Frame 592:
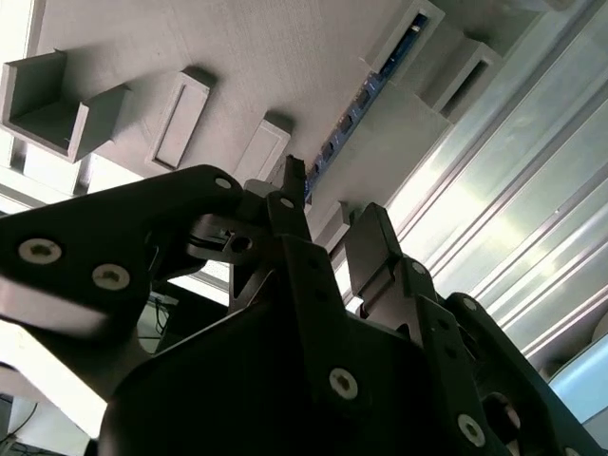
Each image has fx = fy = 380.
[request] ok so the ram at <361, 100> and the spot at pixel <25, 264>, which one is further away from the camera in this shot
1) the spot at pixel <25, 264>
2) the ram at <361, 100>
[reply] 2
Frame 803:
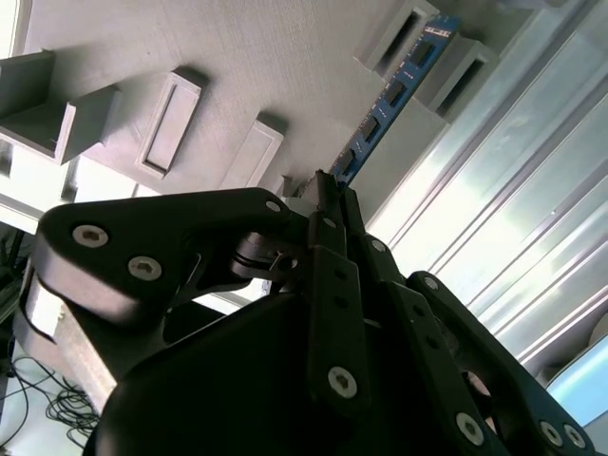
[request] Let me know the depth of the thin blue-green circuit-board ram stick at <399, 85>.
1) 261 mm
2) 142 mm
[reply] 2
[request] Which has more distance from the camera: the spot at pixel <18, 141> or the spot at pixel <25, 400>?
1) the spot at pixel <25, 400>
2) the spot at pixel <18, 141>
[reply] 1
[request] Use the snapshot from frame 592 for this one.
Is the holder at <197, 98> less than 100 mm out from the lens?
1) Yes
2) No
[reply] 2
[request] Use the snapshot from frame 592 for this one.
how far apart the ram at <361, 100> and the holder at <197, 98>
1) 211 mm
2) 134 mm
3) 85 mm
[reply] 3
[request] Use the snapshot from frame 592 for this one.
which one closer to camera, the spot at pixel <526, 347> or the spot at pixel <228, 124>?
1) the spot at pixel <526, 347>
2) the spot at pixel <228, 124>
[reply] 2
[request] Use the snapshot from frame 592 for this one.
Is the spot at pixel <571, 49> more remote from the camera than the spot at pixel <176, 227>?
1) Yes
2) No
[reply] 1
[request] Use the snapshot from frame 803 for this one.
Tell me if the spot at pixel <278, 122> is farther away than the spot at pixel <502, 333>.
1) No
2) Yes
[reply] 1
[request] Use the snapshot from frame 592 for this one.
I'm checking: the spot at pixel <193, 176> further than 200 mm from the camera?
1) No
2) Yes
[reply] 1
